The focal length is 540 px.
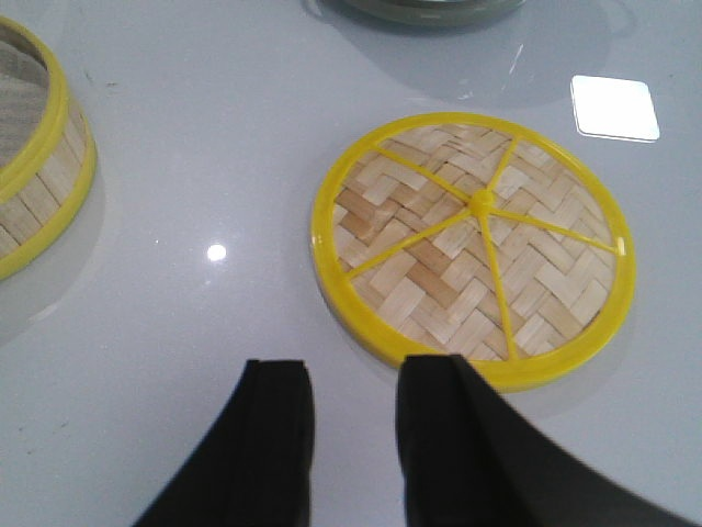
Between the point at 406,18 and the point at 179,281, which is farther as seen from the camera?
the point at 406,18

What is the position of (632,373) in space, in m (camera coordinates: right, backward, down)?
(0.180, -0.344, 0.078)

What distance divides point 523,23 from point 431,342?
362 mm

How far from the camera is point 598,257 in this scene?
1.178ft

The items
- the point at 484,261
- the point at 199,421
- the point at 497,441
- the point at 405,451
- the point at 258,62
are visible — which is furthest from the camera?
the point at 258,62

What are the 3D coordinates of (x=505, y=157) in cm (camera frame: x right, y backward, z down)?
(11.4, -39.4, -6.8)

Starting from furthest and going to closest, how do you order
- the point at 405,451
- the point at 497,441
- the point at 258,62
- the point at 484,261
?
the point at 258,62 → the point at 484,261 → the point at 405,451 → the point at 497,441

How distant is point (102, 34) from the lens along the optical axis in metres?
0.487

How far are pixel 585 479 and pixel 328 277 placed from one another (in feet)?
0.926

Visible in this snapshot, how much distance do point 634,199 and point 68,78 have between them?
1.535 ft

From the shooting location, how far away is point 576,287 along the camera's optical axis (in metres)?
0.345

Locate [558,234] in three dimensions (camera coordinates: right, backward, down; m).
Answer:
(0.139, -0.358, -0.011)

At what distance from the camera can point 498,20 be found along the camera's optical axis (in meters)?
0.527

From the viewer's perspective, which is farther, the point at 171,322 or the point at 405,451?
the point at 171,322

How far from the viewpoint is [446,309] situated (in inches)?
12.98

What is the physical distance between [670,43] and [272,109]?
388mm

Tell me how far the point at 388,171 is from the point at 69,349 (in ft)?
0.778

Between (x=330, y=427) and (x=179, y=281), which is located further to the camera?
(x=179, y=281)

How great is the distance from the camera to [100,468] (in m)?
0.299

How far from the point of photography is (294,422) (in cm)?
8.6

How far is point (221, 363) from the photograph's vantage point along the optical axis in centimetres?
33.4

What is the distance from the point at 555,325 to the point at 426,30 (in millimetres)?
317

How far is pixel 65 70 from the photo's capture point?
46.1 cm
